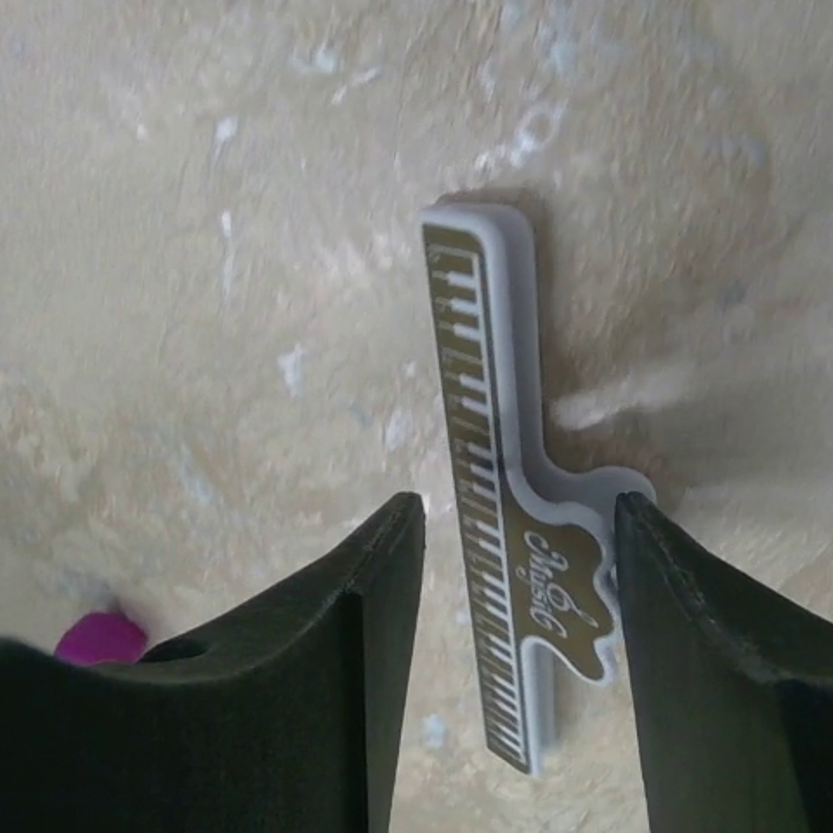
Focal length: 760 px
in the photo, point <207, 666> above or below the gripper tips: below
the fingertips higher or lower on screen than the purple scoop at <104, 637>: higher
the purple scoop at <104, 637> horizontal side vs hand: left
